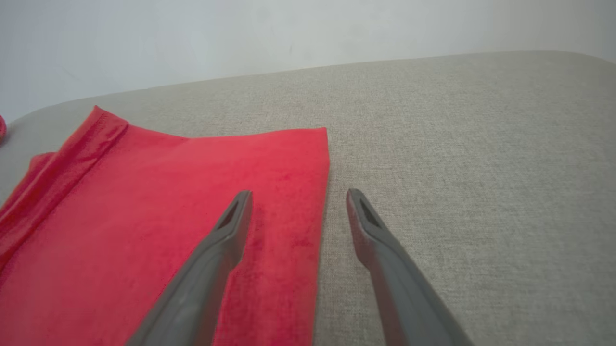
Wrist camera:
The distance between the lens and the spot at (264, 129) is 221 millimeters.
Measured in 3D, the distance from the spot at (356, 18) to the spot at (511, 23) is 283 millimeters.
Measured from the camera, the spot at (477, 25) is 421 millimeters away.
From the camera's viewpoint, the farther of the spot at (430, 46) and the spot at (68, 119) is the spot at (430, 46).
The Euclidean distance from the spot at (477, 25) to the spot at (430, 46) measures 82 millimeters.
